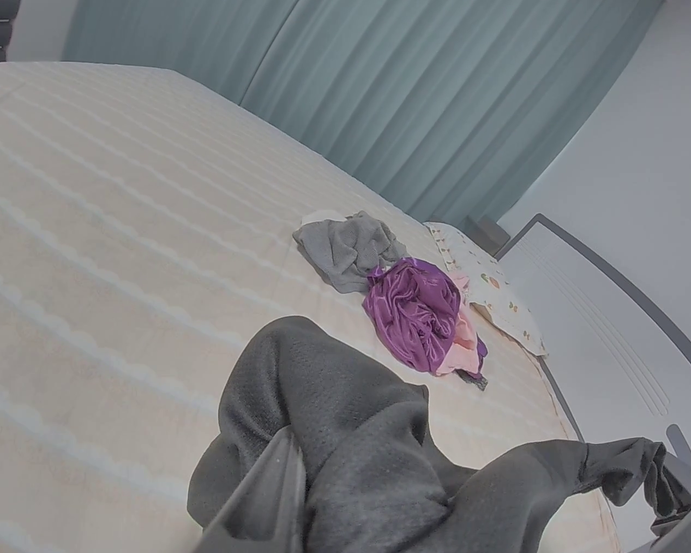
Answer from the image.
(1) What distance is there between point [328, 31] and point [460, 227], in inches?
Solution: 55.0 inches
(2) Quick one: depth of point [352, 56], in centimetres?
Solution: 128.2 centimetres
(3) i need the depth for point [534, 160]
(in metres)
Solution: 1.503 metres
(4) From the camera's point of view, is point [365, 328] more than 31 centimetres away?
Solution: yes
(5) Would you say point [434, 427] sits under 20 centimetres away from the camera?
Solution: no
